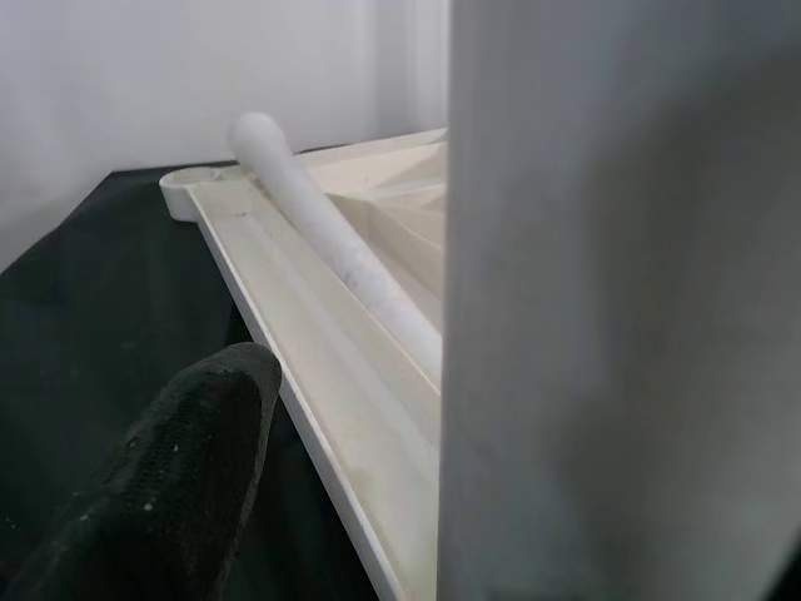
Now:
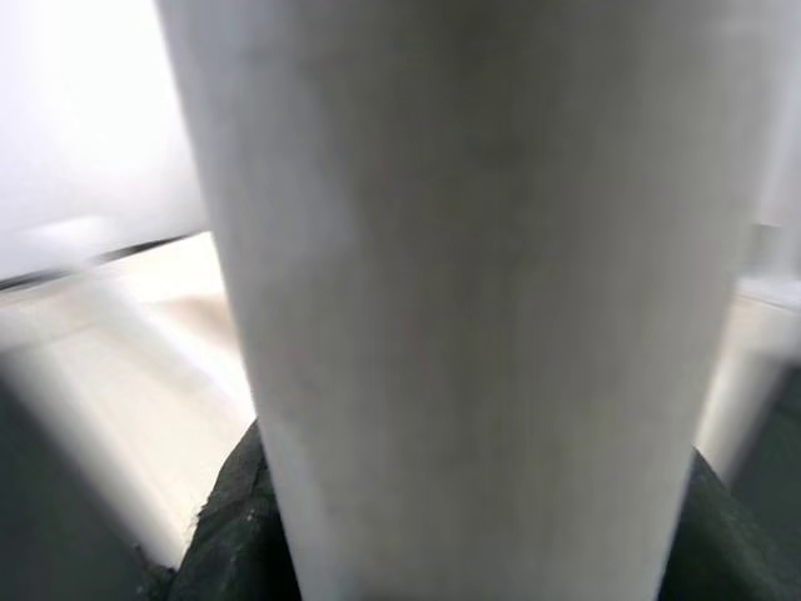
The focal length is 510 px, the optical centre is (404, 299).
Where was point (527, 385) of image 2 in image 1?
out of view
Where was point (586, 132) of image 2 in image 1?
out of view
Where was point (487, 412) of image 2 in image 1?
out of view
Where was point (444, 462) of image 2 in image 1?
out of view
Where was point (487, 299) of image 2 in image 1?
out of view
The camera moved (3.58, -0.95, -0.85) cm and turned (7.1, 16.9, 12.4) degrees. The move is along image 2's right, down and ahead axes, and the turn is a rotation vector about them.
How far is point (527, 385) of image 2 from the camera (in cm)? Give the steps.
Match in image 1: out of view, so can't triangulate
Depth ≈ 5.5 cm
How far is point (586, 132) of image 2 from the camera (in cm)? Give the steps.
Match in image 1: out of view, so can't triangulate
Depth ≈ 4.7 cm
